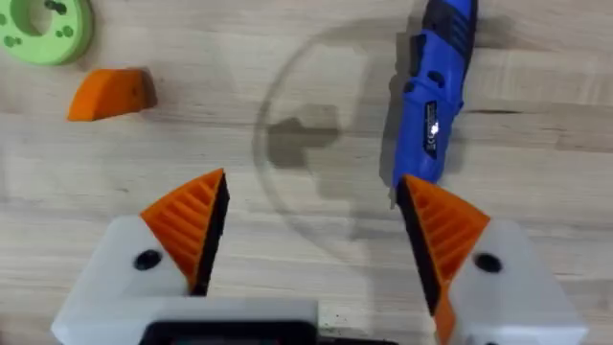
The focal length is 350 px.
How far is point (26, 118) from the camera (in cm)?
35.8
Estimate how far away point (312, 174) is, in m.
0.364
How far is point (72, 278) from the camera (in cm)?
40.7
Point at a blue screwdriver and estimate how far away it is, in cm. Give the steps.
Position in the image: (443, 43)
Opposite edges: (403, 89), (462, 97)
Size in pixels = √((462 - 403)² + (97 - 89)²) = 60 px
Physical size ≈ 5.1 cm
Depth = focal length · physical size / size in pixels = 350 · 5.1 / 60 = 29.7 cm
